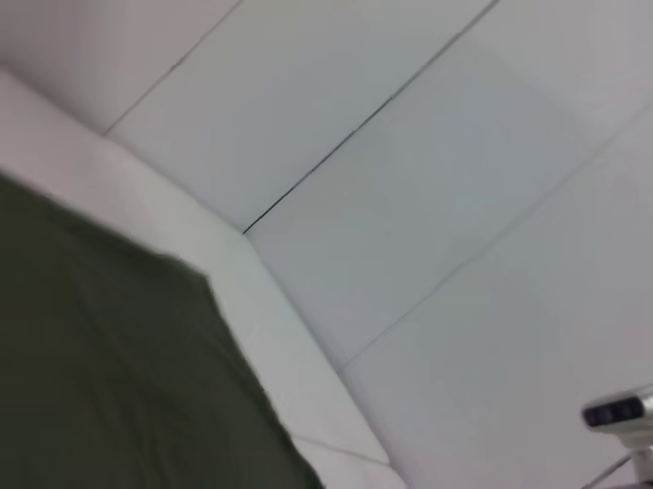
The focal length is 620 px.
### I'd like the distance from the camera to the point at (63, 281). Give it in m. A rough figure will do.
0.55 m

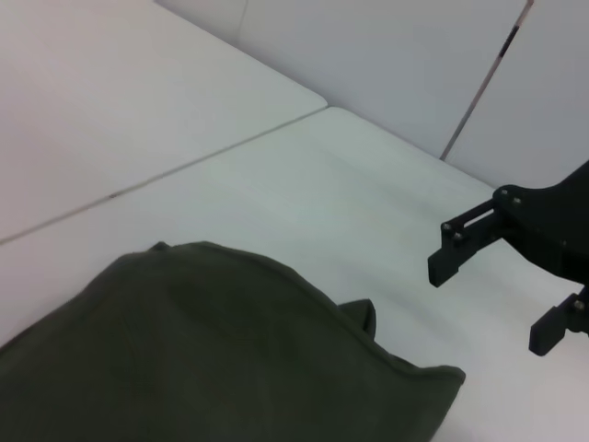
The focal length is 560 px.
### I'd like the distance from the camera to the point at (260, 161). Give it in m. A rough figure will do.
0.62 m

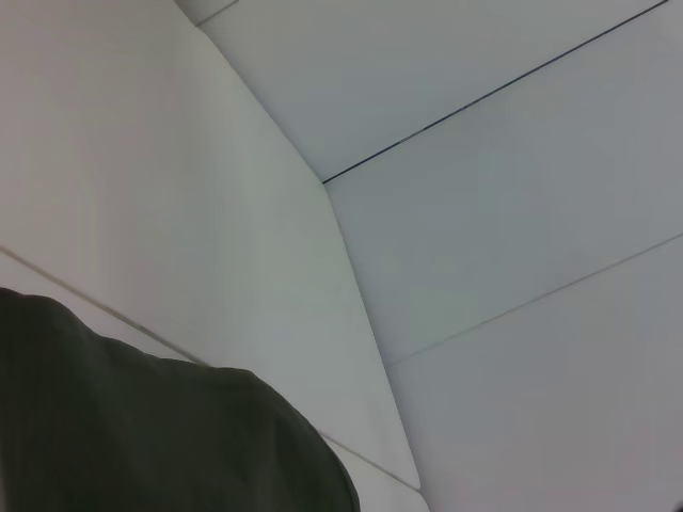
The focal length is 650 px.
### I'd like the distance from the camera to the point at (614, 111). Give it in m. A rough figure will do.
0.99 m

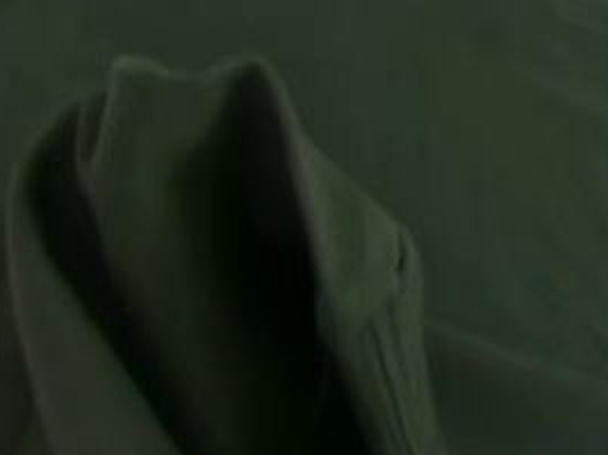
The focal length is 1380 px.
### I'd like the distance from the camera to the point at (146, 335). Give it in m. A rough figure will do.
0.29 m

